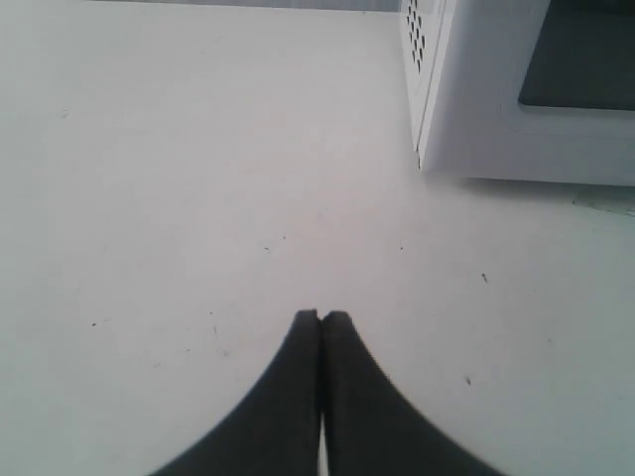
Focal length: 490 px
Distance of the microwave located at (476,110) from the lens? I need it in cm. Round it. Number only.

33

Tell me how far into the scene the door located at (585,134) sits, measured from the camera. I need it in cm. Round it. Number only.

34

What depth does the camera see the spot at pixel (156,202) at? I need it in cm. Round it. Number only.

37

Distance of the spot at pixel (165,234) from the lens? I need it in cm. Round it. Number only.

34

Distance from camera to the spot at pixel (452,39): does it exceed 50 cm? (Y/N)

N.

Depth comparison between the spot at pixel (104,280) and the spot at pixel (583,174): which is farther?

spot at pixel (583,174)

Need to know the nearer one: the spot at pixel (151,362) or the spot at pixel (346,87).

spot at pixel (151,362)

